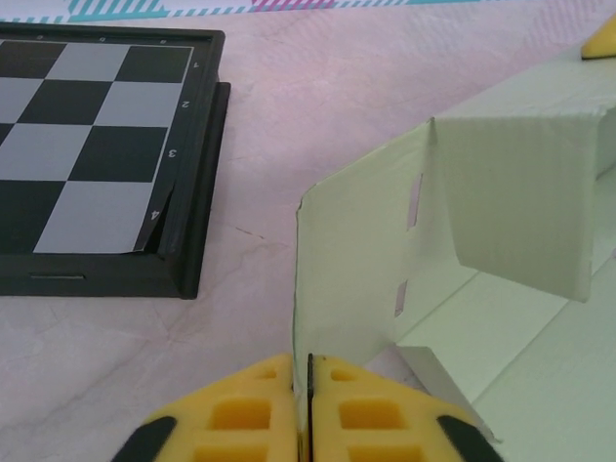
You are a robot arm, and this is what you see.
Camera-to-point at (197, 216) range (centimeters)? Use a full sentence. The distance between the lens and the point at (197, 216) is 20.7cm.
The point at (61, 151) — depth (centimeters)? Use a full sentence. From where the picture was taken, the point at (61, 151) is about 18.8cm away.
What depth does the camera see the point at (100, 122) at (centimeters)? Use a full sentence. Along the camera's viewing axis, the point at (100, 122) is 20.1cm out.
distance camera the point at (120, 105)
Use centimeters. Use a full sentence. Along the camera's viewing axis, the point at (120, 105) is 21.1cm out.
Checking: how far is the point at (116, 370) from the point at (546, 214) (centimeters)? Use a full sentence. The point at (116, 370) and the point at (546, 214) are 17.3cm apart.
